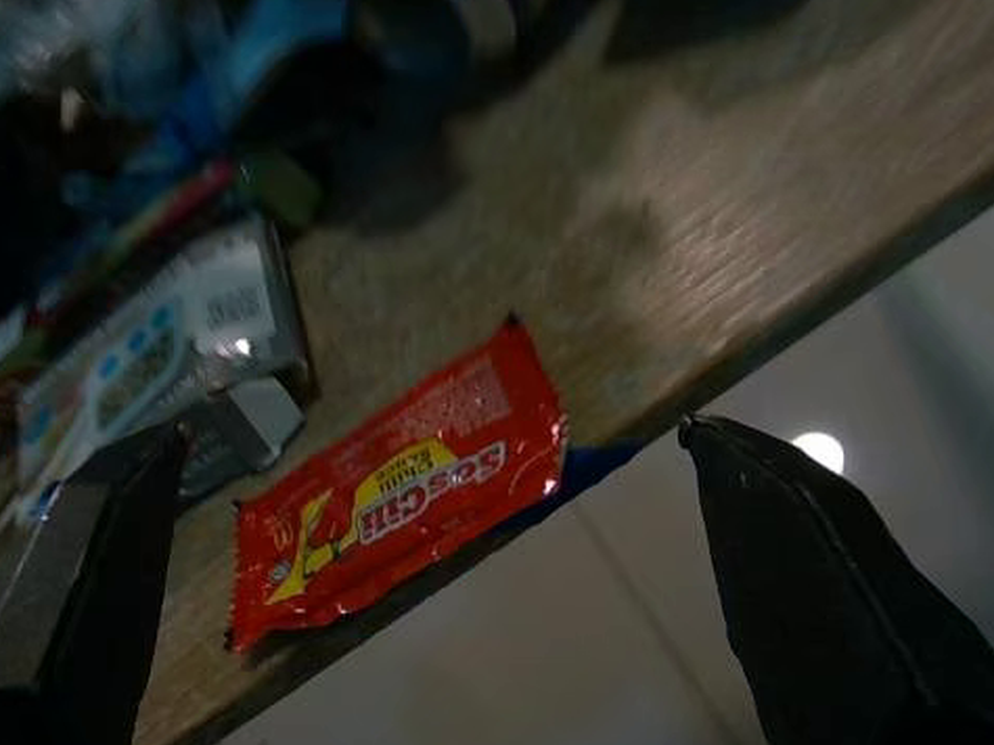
Prompt: i need the depth for the red sauce packet
A rough figure will do.
Response: Looks like 164 mm.

Prompt: Please estimate the real-world length of the red sauce packet, taking its longest visible dimension. A rough figure will do.
Response: Around 77 mm long.

